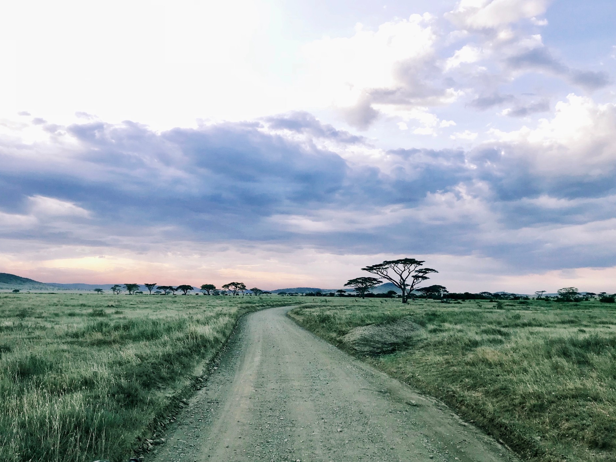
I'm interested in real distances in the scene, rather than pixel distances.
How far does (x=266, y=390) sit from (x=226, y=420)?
2.66 meters

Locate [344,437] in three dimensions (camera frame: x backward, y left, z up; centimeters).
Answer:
(-739, -76, -440)

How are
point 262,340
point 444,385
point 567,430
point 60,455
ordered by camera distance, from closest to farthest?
point 60,455
point 567,430
point 444,385
point 262,340

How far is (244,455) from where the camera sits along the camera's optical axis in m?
6.54

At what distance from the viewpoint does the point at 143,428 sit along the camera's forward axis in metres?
7.34

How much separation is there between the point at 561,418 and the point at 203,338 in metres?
15.6

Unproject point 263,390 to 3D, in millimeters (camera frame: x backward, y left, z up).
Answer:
(-10811, 1388, -4965)

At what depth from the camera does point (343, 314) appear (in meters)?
35.3

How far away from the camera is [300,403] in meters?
9.60

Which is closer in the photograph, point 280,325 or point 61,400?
point 61,400

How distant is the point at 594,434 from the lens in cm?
712

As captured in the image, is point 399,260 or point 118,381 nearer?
point 118,381

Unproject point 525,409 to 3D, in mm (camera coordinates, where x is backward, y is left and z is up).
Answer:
(-8816, -5529, -4550)

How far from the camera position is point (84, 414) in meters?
6.98

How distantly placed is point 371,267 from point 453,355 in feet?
204

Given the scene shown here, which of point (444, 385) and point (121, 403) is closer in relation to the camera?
point (121, 403)

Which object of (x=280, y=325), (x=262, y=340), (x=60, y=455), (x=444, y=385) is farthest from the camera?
(x=280, y=325)

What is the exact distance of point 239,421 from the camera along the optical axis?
8.23 meters

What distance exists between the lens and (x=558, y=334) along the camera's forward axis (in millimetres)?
19617

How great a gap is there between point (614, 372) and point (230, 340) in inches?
718

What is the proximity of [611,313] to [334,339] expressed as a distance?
4398cm

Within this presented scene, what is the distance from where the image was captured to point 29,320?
95.1 ft

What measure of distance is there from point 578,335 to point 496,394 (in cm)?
1165
